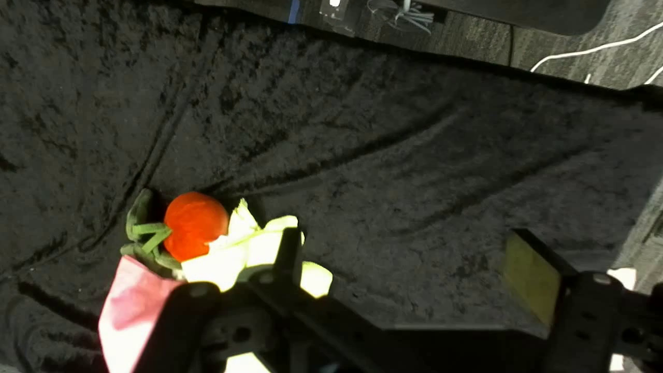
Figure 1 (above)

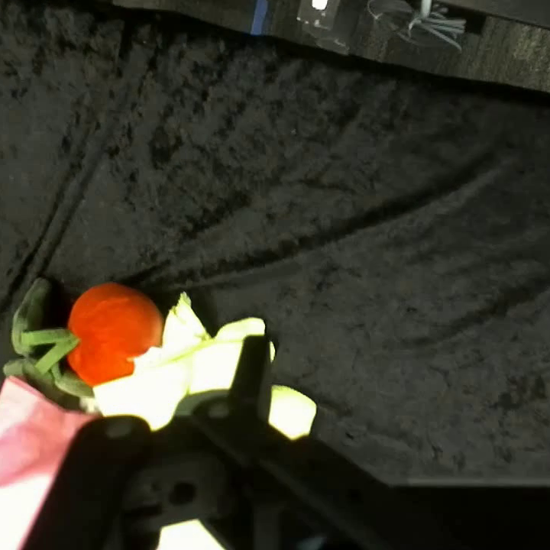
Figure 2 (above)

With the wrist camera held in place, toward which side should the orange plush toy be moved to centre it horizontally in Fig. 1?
right
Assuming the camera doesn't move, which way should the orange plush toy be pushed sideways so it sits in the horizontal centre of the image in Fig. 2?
right
